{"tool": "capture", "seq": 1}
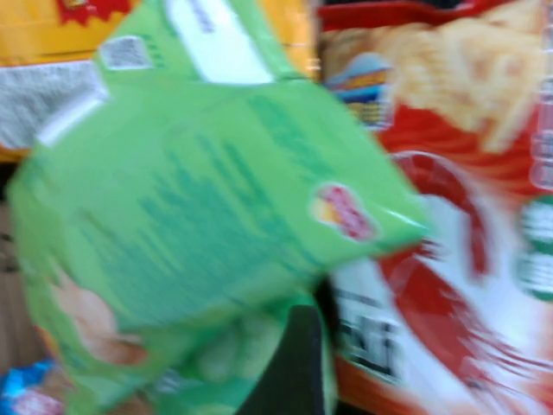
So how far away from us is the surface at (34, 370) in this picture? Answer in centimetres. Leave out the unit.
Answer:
28.0
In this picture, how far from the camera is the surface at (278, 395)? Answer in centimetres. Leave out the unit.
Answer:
7.7
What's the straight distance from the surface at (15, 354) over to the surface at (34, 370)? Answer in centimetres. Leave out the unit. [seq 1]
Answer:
1.3
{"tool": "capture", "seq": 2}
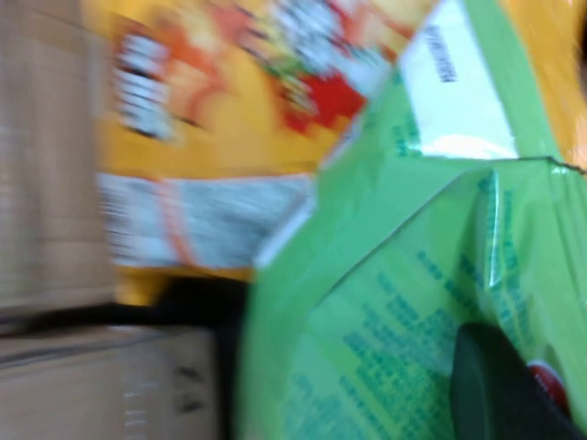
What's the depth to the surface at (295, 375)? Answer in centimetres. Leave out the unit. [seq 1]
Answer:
8.2
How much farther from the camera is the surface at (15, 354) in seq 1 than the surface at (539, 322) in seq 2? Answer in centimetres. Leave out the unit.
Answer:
17.7
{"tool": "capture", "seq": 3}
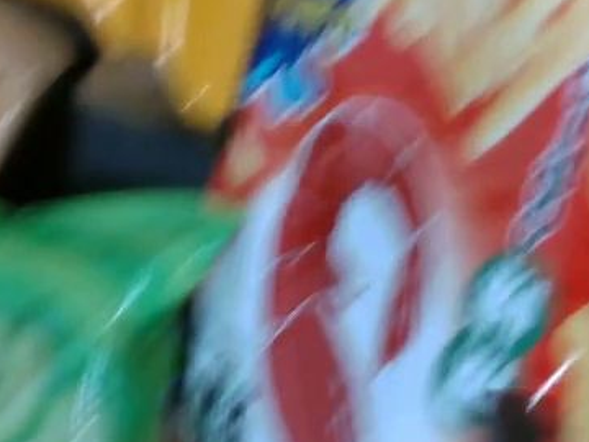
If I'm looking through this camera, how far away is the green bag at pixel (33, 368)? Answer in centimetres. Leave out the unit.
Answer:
24.6
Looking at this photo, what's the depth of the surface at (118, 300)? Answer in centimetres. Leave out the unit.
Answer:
23.6
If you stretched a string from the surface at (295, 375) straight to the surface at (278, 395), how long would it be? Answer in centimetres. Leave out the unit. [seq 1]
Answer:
0.6
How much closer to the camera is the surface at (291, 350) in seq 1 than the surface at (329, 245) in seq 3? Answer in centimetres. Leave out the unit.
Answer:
13.5
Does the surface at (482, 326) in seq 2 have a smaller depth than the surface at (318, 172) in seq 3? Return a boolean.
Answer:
true
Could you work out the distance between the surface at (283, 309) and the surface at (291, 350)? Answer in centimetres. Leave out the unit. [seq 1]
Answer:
11.6
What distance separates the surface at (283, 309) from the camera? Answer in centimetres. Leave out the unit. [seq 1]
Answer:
20.5
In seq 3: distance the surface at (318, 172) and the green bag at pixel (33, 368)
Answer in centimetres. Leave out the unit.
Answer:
8.6
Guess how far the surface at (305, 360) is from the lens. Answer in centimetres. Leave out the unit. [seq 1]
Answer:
8.7
